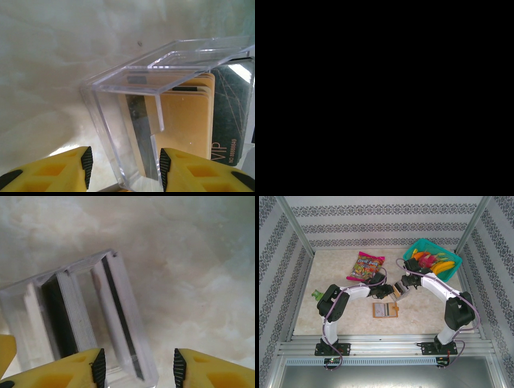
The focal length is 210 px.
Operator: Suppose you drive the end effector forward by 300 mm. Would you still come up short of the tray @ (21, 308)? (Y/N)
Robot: N
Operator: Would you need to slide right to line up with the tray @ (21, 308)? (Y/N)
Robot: N
